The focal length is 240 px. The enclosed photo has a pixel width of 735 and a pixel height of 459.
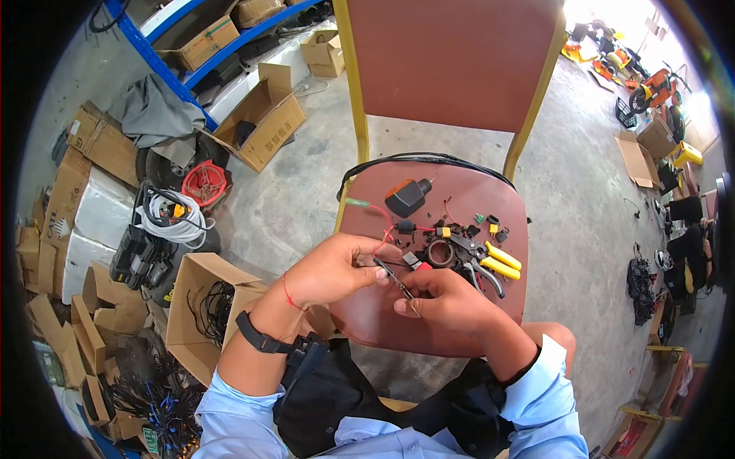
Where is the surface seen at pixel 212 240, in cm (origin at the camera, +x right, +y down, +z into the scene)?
(-66.8, 2.9, 81.3)

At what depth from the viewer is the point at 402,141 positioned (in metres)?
1.011

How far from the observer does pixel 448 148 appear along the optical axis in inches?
38.72

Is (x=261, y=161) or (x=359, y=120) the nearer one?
(x=359, y=120)

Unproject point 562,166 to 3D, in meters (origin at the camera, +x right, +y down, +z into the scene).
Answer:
(0.982, -0.348, 0.890)

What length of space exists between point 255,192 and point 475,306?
3.579ft

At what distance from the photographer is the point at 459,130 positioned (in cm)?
99.6

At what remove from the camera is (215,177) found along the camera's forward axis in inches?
39.69

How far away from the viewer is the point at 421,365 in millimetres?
752

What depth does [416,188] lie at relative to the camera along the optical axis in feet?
1.345

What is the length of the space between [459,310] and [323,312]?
13.05 inches

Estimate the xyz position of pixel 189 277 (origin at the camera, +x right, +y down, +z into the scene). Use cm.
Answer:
(-69.7, 16.7, 68.1)

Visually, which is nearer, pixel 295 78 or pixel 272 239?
pixel 272 239

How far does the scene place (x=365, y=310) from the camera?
396mm

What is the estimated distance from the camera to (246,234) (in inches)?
38.27

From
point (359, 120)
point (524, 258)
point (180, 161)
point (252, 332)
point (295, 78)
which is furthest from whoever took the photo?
point (295, 78)

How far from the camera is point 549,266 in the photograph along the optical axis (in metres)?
0.791

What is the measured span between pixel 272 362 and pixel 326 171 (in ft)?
2.882

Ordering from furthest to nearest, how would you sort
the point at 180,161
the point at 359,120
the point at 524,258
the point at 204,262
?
the point at 180,161, the point at 204,262, the point at 359,120, the point at 524,258

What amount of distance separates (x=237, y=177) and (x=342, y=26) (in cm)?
105.3

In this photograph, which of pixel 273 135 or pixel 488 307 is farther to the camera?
pixel 273 135

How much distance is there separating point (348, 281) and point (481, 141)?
103.5 centimetres

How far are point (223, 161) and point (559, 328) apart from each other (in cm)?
147.0
